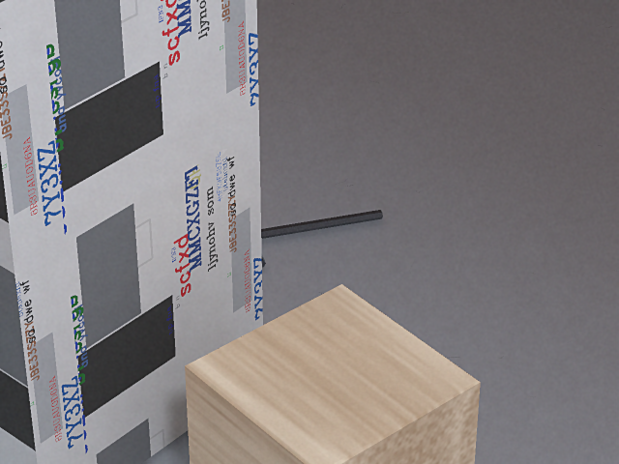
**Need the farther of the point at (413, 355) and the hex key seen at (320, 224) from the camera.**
The hex key seen at (320, 224).

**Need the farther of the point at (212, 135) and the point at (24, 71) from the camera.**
The point at (212, 135).

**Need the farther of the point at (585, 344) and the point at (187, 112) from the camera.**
The point at (585, 344).

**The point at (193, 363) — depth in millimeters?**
498 mm.

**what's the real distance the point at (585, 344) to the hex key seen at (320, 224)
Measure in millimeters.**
106 mm.

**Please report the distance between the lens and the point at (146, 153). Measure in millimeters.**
491 mm.

